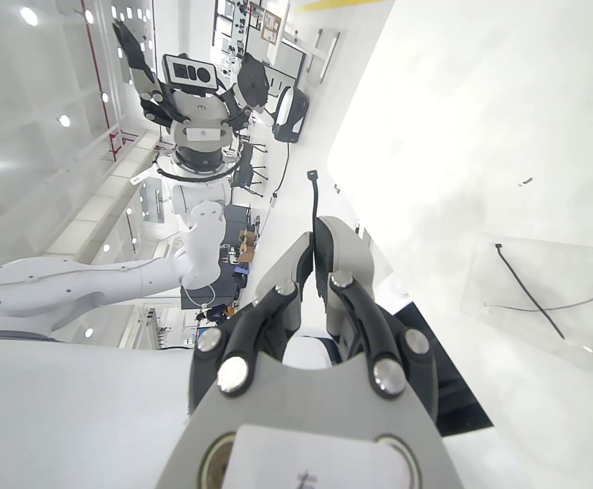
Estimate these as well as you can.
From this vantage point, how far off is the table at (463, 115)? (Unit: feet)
1.0
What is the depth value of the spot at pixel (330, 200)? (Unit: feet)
6.6
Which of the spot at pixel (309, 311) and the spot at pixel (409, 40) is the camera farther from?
spot at pixel (309, 311)
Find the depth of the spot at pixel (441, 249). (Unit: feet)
1.0
